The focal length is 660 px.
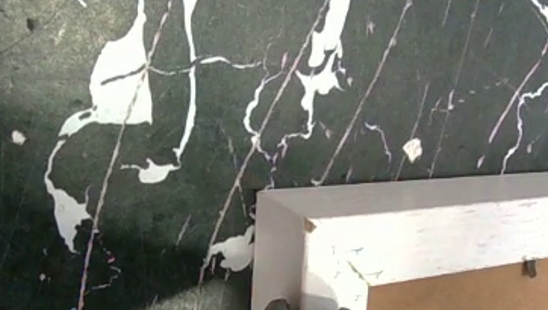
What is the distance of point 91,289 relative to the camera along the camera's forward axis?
14.5 cm

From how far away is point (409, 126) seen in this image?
0.578 feet

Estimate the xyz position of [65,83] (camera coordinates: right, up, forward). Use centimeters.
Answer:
(-4.1, 1.4, 13.5)

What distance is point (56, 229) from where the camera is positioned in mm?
140

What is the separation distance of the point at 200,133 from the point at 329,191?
0.035m

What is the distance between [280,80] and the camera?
15.6cm

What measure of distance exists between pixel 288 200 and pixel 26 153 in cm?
5.6

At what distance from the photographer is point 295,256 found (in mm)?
142

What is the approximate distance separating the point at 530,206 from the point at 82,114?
0.114 meters

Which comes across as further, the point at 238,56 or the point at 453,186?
the point at 453,186

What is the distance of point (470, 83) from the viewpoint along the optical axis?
183 millimetres

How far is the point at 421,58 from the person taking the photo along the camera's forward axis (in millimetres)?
173

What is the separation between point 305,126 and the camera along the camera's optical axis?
0.161 m

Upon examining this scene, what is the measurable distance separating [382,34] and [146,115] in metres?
0.063

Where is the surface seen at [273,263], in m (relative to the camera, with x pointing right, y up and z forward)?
(0.000, -0.025, 0.151)

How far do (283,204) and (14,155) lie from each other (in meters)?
0.056

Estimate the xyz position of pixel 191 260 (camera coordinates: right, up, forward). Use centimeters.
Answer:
(-1.9, -2.5, 15.5)

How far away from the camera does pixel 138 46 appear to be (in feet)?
0.459

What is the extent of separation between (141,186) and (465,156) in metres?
0.094
